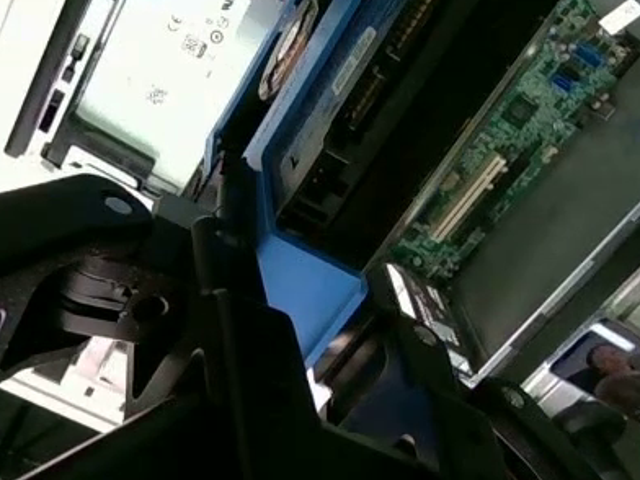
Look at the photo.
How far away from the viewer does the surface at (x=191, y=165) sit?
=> 378 millimetres
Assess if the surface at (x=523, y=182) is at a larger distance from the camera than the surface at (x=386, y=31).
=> yes
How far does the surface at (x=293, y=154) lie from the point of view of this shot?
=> 141 millimetres
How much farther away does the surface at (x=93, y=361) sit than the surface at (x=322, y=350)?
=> 479 millimetres
